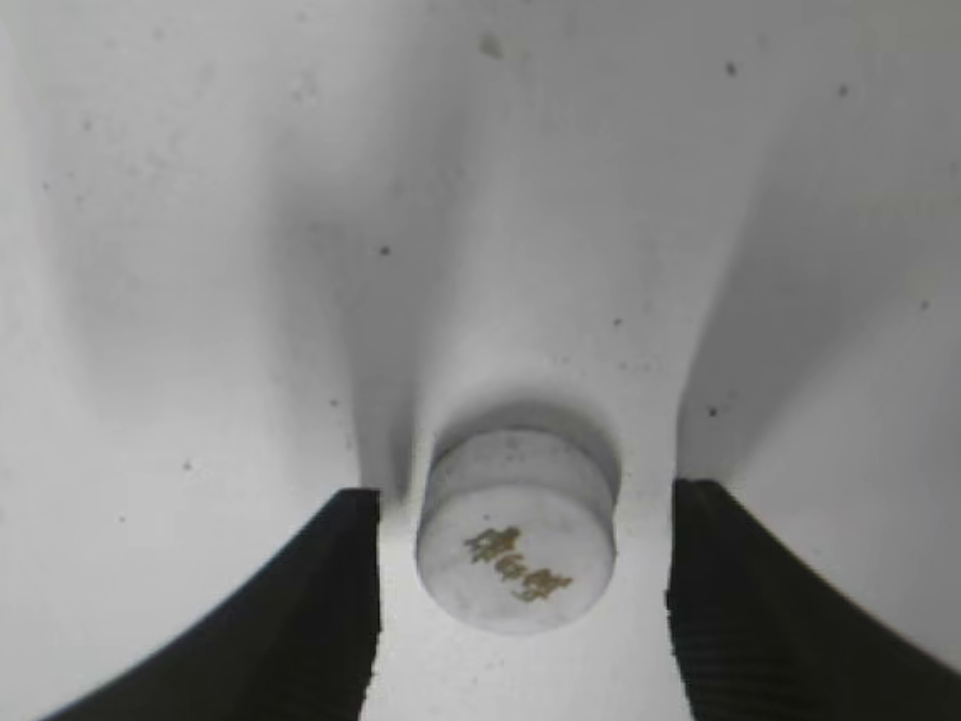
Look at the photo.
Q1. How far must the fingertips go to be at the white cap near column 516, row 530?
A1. Approx. 5 mm.

